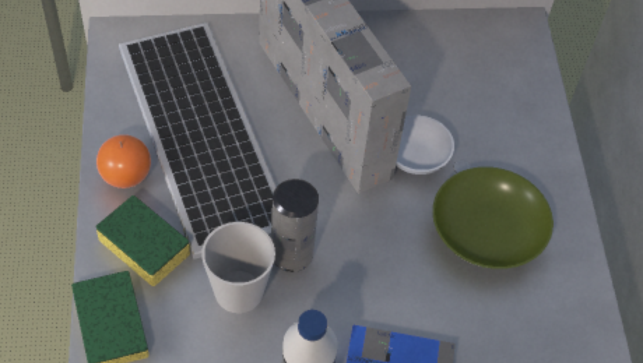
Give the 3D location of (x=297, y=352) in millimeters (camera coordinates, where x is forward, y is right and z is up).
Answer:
(1152, -26, -179)

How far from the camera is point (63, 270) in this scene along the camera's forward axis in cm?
223.9

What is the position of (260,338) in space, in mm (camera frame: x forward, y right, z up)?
(1299, -72, -186)

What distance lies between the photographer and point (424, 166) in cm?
144.6

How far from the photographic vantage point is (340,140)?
55.27 inches

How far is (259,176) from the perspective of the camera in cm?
140.7

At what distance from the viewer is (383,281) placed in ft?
4.435

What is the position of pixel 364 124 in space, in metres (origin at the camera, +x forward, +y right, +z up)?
(1.310, 0.050, 0.067)

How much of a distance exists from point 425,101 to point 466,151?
0.096 meters

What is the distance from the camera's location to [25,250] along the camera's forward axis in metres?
2.259

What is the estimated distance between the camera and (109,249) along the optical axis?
1350 millimetres

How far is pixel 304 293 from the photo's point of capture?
1.335 m

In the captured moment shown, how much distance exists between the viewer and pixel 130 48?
151.4cm
